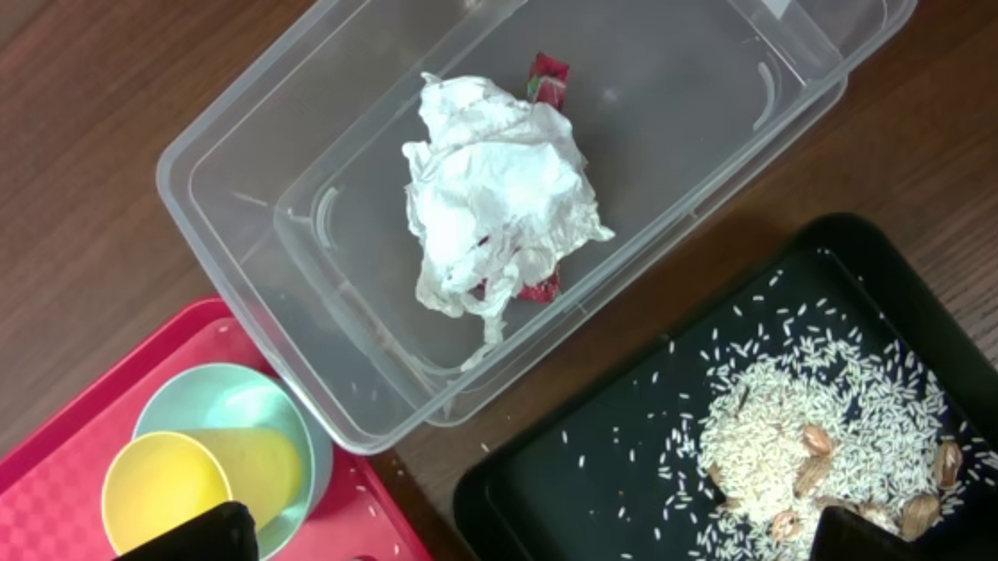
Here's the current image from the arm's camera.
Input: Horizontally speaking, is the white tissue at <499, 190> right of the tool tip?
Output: no
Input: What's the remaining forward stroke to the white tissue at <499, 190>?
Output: That'd be 0.24 m.
